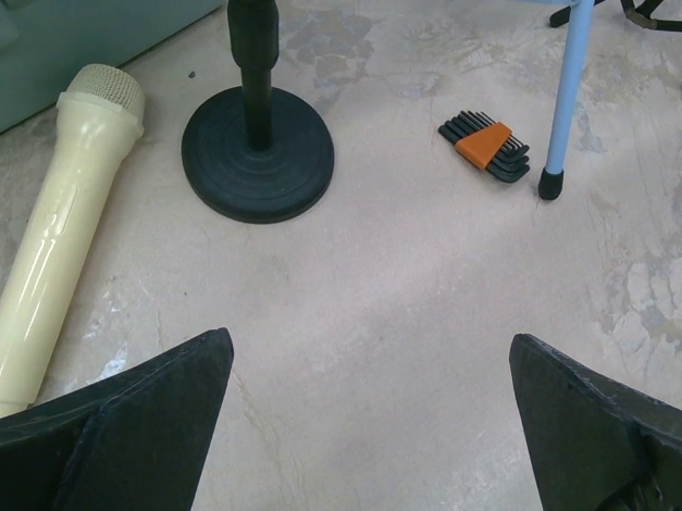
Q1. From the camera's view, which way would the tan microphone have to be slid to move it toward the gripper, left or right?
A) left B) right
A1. B

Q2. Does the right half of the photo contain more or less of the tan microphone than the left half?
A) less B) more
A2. A

